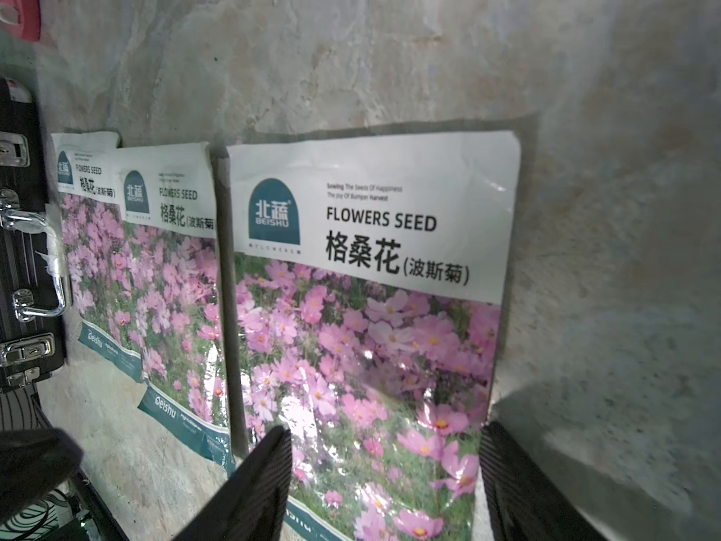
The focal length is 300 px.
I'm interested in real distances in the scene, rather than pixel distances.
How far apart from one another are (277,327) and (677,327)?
0.130 meters

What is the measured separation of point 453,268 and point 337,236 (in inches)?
1.71

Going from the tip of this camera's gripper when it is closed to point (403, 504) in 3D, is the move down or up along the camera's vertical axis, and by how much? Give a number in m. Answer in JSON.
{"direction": "down", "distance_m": 0.031}

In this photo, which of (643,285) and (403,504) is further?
(403,504)

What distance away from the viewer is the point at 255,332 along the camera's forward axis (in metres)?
0.146

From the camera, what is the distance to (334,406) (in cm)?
12.5

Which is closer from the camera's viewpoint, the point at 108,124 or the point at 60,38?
the point at 108,124

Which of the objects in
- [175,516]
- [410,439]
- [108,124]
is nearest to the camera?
[410,439]

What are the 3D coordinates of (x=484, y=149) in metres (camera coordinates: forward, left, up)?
(0.081, -0.034, 0.031)

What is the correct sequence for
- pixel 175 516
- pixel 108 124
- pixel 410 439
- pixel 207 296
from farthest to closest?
pixel 175 516 > pixel 108 124 > pixel 207 296 > pixel 410 439

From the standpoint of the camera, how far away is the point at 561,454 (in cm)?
8.2

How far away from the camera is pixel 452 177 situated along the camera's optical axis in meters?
0.086

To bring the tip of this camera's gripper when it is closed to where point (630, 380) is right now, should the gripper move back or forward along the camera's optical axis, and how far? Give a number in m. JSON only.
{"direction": "back", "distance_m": 0.025}

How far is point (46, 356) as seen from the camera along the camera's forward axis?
1.168 ft

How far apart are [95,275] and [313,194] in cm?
24.7

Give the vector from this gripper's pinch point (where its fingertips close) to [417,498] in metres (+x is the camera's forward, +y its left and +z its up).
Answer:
(0.014, -0.014, -0.027)

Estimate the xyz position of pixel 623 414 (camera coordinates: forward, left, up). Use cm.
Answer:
(7.2, -6.6, -3.4)

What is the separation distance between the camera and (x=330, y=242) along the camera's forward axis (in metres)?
0.114

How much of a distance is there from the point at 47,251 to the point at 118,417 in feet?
0.534

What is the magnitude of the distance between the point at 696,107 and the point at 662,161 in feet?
0.034

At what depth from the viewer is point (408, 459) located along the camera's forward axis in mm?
109

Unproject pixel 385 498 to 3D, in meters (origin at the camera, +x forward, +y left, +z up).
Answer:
(0.117, -0.010, -0.082)

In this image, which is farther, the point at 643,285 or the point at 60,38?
the point at 60,38

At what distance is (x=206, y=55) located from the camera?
14.4cm

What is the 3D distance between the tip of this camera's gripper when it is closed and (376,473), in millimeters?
33

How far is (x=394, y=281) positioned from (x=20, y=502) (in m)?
0.133

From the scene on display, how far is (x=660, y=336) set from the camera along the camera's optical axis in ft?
0.216
